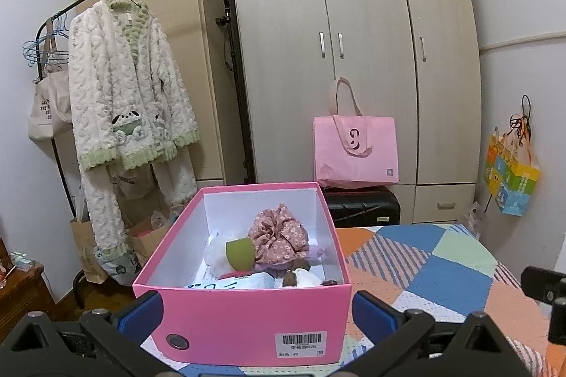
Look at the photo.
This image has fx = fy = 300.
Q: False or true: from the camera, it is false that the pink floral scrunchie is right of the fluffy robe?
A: False
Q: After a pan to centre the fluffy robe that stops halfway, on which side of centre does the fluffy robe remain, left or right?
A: Left
